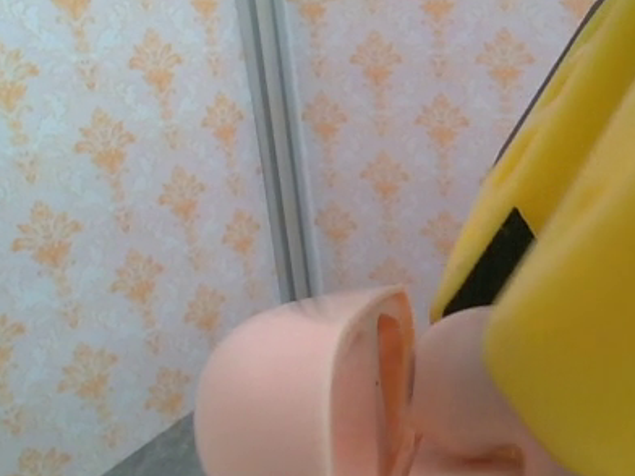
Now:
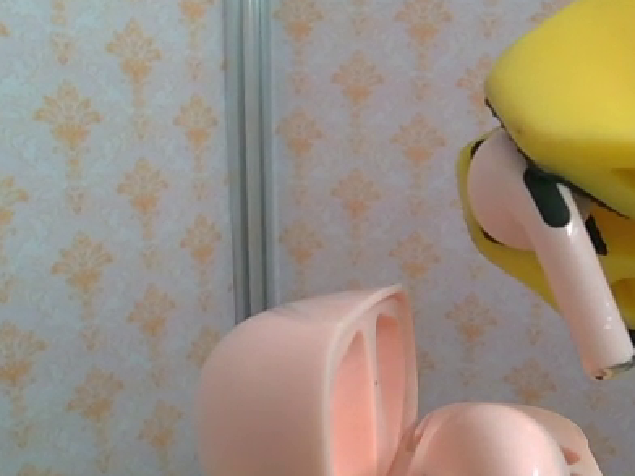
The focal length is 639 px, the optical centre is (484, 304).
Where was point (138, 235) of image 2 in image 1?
[157, 114]
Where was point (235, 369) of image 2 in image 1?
on the gripper
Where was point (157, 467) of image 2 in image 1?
[207, 349]
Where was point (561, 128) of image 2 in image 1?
moved
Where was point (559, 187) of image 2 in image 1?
moved
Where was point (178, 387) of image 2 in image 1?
[218, 271]
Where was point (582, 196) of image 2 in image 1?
moved
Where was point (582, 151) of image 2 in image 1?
moved
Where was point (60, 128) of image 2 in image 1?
out of view
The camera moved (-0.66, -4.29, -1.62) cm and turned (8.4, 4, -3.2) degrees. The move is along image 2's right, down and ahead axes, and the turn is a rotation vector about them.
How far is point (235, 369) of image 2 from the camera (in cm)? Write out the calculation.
Same point in image 1: it moves with the camera, so can't triangulate
Depth by eye ≈ 5.3 cm
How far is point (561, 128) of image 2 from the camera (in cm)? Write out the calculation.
Same point in image 1: it moved, so can't triangulate
Depth by eye ≈ 6.6 cm
